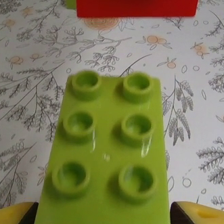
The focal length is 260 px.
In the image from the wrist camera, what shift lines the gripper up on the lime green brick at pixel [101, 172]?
0 in left; 1 in up

